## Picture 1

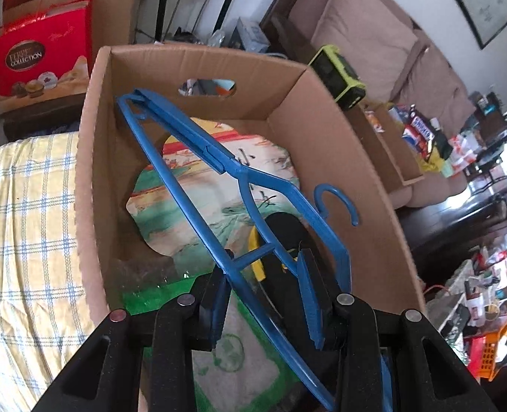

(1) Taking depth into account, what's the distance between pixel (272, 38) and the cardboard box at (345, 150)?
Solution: Approx. 72.5 centimetres.
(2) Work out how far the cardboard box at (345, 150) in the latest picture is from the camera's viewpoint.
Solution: Approx. 22.6 centimetres.
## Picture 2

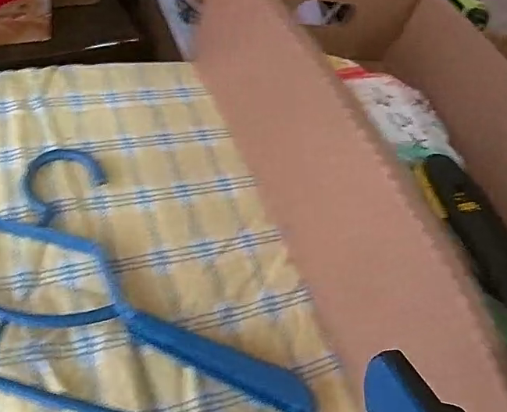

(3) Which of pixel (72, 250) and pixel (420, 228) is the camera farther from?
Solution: Pixel (72, 250).
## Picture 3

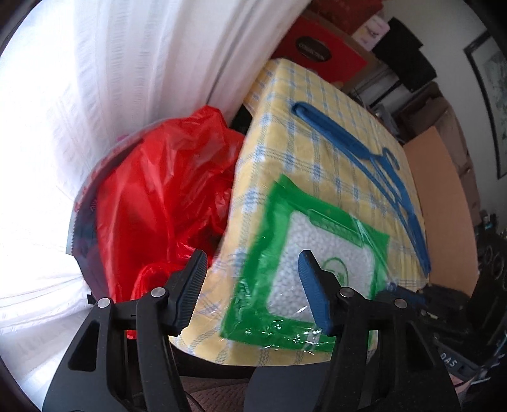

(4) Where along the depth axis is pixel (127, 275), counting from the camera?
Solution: Approx. 19.1 centimetres.
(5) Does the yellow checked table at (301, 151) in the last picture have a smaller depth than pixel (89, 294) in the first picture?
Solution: No.
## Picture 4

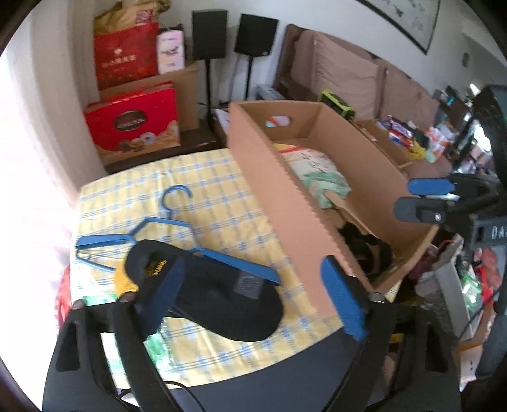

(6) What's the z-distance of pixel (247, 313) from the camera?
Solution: Approx. 21.4 centimetres.
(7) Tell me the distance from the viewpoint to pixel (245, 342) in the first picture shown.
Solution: Approx. 16.4 centimetres.
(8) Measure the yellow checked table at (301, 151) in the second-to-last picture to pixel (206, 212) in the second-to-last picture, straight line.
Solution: Approx. 16.6 centimetres.
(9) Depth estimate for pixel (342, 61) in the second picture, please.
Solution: Approx. 44.8 centimetres.
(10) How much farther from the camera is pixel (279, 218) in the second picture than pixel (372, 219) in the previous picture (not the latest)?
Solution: 13.6 centimetres.
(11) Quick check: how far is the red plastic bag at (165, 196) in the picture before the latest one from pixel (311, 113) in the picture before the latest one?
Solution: Approx. 20.3 centimetres.
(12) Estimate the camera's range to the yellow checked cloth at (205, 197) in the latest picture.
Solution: Approx. 34.3 centimetres.
